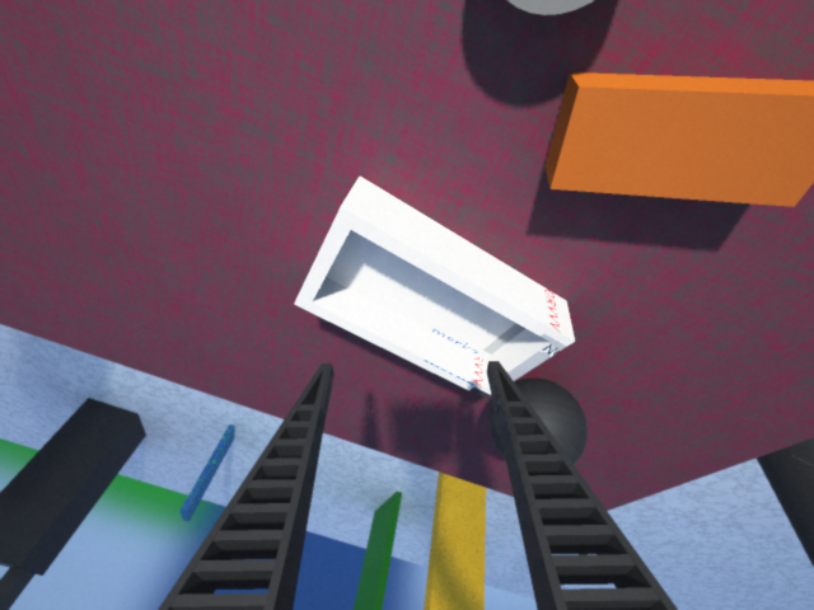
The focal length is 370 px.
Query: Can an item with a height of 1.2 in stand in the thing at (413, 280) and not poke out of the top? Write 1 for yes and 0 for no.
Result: 0
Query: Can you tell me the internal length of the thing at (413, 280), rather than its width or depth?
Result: 4.4 in
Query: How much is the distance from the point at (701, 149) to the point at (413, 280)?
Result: 5.0 in
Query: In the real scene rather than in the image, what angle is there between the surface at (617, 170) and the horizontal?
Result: 0 degrees
